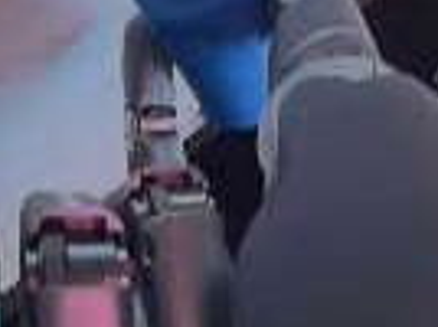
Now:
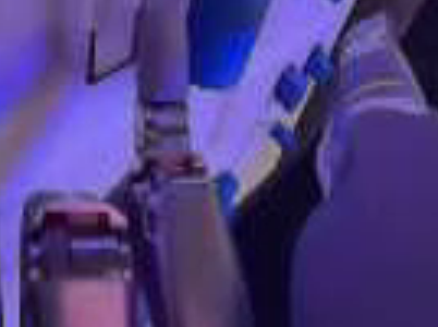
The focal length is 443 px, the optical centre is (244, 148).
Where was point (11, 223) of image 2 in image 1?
[67, 6]
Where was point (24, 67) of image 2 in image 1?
out of view
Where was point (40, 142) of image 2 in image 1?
out of view
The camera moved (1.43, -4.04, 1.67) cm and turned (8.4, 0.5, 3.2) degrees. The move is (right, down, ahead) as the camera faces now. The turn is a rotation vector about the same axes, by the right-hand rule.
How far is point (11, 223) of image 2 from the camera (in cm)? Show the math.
Match in image 1: (67, 6)
Lens distortion: too large to triangulate
Estimated depth ~ 15.6 cm
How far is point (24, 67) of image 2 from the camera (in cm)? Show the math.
Match in image 1: out of view, so can't triangulate
Estimated depth ~ 11.9 cm
